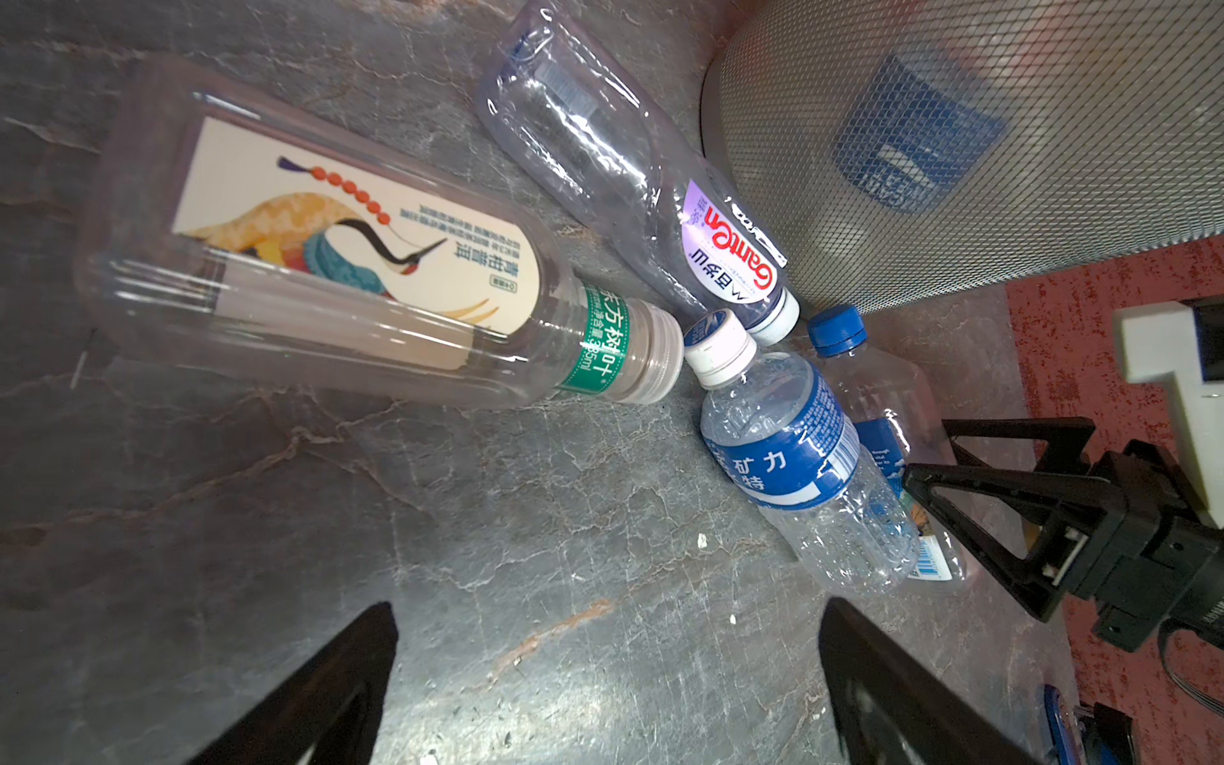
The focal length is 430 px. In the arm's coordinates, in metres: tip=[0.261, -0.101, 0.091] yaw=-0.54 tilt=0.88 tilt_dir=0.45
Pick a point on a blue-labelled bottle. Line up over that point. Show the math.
Blue-labelled bottle: at (779, 434)
Where the gripper would land: (479, 572)
Offset right in the image ≈ 0.117 m
Offset up in the image ≈ 0.050 m
Image right, in the arm's axes = (cos(yaw), sin(yaw)) = (cos(-0.54), sin(-0.54)) = (0.858, -0.514)
Image up, in the arm's axes = (-sin(yaw), cos(yaw)) = (0.514, 0.858)
Move = offset right × image right + offset up × image up = 0.117 × (0.858, -0.514) + 0.050 × (0.514, 0.858) = (0.126, -0.017) m
New position = tip + move = (0.261, -0.101) + (0.126, -0.017) = (0.387, -0.118) m
Distance to move = √(0.126² + (-0.017)²) = 0.127 m
Lined up before the move (within 0.02 m)? 0.127 ≥ 0.02, so no
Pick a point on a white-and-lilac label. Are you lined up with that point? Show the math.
White-and-lilac label: at (733, 266)
Where the gripper would land: (479, 572)
Offset right in the image ≈ 0.092 m
Offset up in the image ≈ 0.121 m
Image right, in the arm's axes = (cos(yaw), sin(yaw)) = (cos(-0.54), sin(-0.54)) = (0.858, -0.514)
Image up, in the arm's axes = (-sin(yaw), cos(yaw)) = (0.514, 0.858)
Move = offset right × image right + offset up × image up = 0.092 × (0.858, -0.514) + 0.121 × (0.514, 0.858) = (0.141, 0.057) m
New position = tip + move = (0.261, -0.101) + (0.141, 0.057) = (0.402, -0.044) m
Distance to move = √(0.141² + 0.057²) = 0.152 m
Lined up (within 0.02 m)? 0.152 ≥ 0.02, so no
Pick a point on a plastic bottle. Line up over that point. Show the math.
Plastic bottle: at (567, 113)
Where the gripper would land: (479, 572)
Offset right in the image ≈ 0.008 m
Offset up in the image ≈ 0.159 m
Image right, in the arm's axes = (cos(yaw), sin(yaw)) = (cos(-0.54), sin(-0.54)) = (0.858, -0.514)
Image up, in the arm's axes = (-sin(yaw), cos(yaw)) = (0.514, 0.858)
Move = offset right × image right + offset up × image up = 0.008 × (0.858, -0.514) + 0.159 × (0.514, 0.858) = (0.089, 0.132) m
New position = tip + move = (0.261, -0.101) + (0.089, 0.132) = (0.350, 0.031) m
Distance to move = √(0.089² + 0.132²) = 0.159 m
Lined up before the move (within 0.02 m)? 0.159 ≥ 0.02, so no
